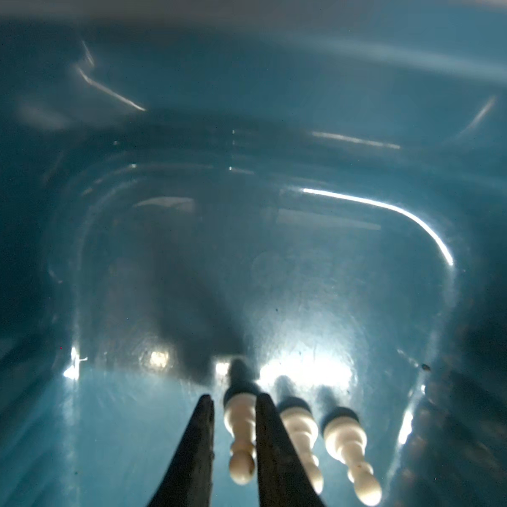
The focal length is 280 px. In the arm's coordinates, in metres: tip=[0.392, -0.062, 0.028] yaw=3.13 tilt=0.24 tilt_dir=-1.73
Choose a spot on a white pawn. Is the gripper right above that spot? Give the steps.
White pawn: at (239, 421)
Where the gripper would land: (232, 393)
Error right in the picture ≈ 0.002 m
Error up in the picture ≈ -0.006 m
Picture right, in the arm's axes = (cos(yaw), sin(yaw)) = (cos(3.13), sin(3.13)) = (-1.000, 0.012)
Picture up, in the arm's axes = (-sin(yaw), cos(yaw)) = (-0.012, -1.000)
Move = error right × picture right + error up × picture up = 0.002 × (-1.000, 0.012) + (-0.006) × (-0.012, -1.000) = (-0.002, 0.006) m
Goal = tip + move = (0.392, -0.062) + (-0.002, 0.006) = (0.390, -0.056) m
Length of the move = √((-0.002)² + 0.006²) = 0.006 m
Lined up (within 0.02 m)? 0.006 < 0.02, so yes
